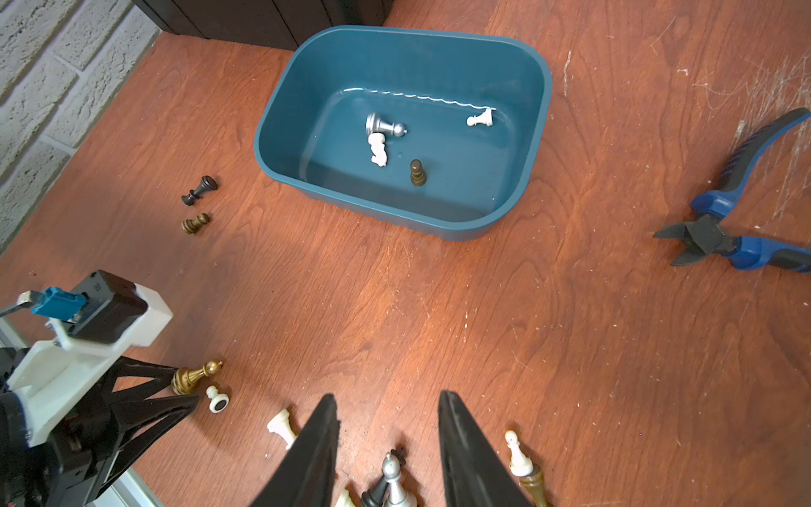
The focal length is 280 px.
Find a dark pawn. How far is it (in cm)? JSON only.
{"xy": [417, 172], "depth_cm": 26.8}
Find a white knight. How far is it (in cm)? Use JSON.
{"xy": [377, 149], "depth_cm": 29.7}
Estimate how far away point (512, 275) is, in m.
0.247
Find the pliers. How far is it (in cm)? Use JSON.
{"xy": [706, 233], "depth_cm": 20.6}
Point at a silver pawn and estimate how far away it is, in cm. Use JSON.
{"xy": [383, 125], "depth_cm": 30.1}
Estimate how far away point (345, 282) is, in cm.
28.1
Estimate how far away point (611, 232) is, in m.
0.238
